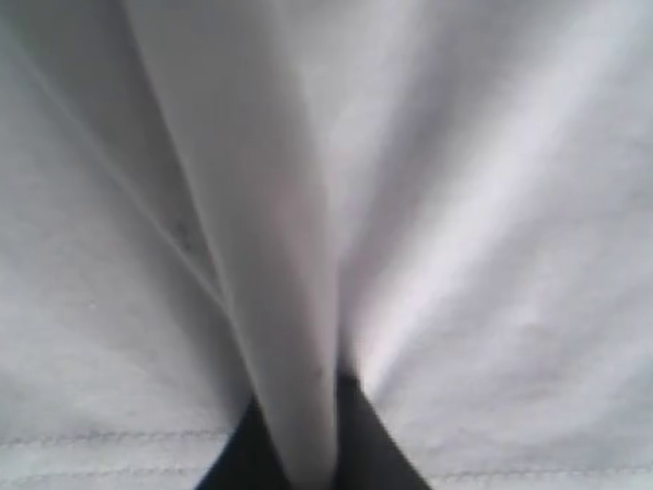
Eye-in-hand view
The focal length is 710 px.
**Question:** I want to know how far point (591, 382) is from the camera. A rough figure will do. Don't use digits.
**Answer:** one hundred thirty-five millimetres

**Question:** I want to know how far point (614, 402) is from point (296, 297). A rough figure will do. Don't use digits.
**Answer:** sixty-five millimetres

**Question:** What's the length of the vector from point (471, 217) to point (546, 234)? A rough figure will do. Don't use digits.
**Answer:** fourteen millimetres

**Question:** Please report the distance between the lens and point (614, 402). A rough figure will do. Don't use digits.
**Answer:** one hundred thirty-seven millimetres

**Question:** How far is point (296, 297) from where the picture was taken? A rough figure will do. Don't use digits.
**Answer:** one hundred twenty-two millimetres

